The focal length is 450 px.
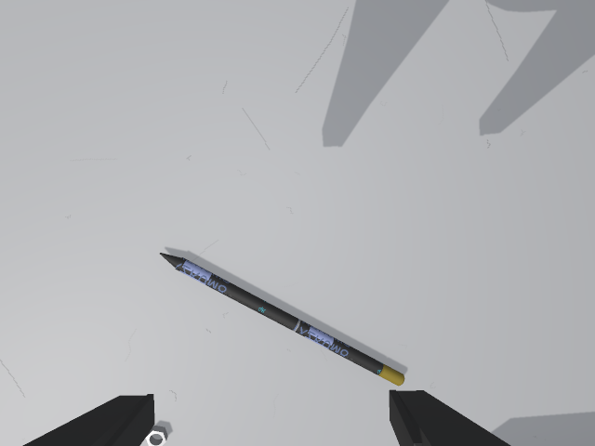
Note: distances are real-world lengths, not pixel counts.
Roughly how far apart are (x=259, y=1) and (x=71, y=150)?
4.58 inches

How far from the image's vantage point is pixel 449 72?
0.226 meters

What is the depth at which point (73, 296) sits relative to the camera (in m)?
0.229

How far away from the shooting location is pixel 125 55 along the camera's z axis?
213mm

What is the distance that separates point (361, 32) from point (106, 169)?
143 mm

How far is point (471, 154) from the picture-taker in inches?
9.18

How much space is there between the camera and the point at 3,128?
214mm

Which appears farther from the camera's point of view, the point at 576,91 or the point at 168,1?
the point at 576,91

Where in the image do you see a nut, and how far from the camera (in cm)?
[159,431], 23.9 cm

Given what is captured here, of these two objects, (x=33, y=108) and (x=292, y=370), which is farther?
(x=292, y=370)

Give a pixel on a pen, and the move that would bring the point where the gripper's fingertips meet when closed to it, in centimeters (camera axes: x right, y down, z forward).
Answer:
(284, 319), offset (0.0, 0.1, 11.4)

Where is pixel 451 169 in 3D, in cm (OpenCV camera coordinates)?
(8.1, -2.8, 23.4)

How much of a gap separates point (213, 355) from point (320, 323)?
0.060 m

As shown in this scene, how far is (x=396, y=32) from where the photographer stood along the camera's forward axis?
0.723 ft

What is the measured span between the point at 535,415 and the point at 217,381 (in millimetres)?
186

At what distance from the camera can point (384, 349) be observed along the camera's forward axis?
0.809 feet

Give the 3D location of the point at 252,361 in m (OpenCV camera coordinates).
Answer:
(-0.024, 0.075, 0.242)

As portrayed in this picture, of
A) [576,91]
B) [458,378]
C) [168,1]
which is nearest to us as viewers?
[168,1]

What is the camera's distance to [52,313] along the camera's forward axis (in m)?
0.229
